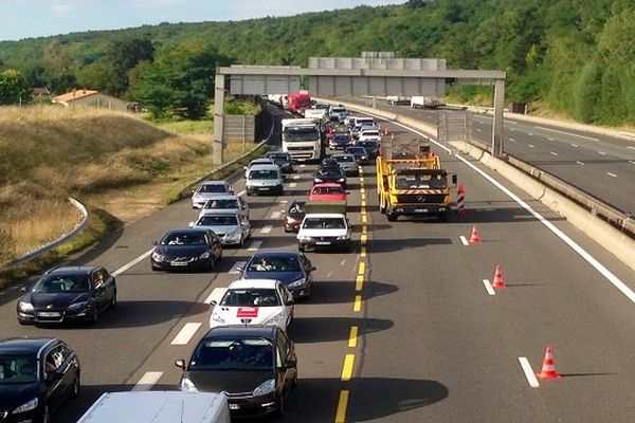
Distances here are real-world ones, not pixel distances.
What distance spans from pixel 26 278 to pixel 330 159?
33.6m

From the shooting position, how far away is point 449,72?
74875 millimetres

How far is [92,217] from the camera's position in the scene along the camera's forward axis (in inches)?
1823

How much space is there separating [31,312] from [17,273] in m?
8.17

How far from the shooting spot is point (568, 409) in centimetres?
1714

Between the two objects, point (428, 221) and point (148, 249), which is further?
point (428, 221)

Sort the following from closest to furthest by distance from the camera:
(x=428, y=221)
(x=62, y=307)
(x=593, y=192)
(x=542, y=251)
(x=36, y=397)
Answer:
(x=36, y=397)
(x=62, y=307)
(x=542, y=251)
(x=428, y=221)
(x=593, y=192)

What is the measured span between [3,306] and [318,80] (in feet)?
166

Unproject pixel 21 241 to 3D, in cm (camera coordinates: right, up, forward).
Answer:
(-1070, -109, 3991)

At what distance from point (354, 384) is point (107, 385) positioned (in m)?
4.20

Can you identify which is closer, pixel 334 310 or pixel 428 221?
pixel 334 310

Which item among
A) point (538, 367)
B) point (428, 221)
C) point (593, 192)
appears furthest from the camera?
point (593, 192)

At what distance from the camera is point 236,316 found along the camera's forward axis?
22.4 metres

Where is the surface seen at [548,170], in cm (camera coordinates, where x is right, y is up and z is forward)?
(1393, 245, 6644)

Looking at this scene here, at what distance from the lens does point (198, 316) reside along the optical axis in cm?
2547

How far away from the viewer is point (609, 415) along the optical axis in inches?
664

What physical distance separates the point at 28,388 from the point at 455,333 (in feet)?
32.8

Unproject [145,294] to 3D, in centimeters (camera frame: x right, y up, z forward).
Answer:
(-446, -215, 2861)

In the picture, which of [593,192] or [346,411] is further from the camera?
[593,192]

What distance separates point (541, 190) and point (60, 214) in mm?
21776

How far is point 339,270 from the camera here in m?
32.3

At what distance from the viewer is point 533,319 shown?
24.6 meters

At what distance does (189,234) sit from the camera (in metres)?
33.0
